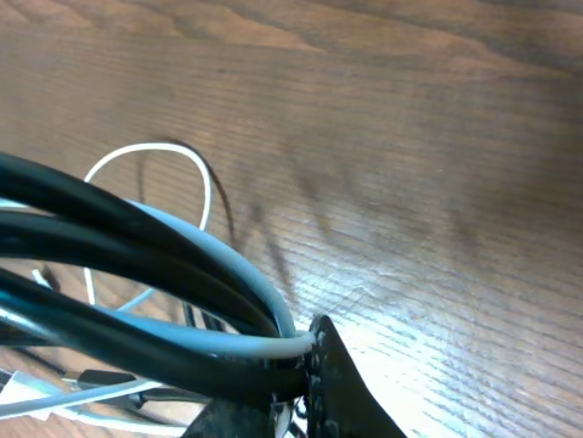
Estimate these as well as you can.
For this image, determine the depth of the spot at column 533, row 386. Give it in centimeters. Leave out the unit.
14.7
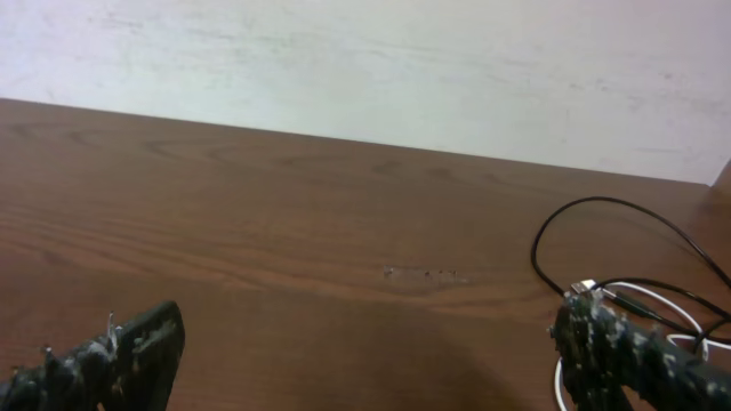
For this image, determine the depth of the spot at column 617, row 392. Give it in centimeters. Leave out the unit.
6.9
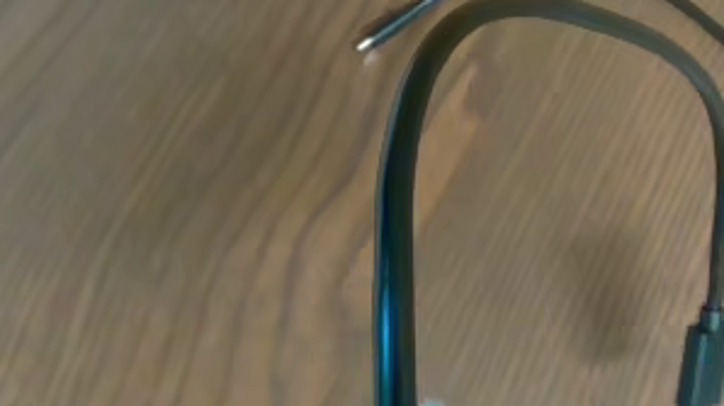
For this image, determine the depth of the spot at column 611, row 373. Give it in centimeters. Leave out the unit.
29.5
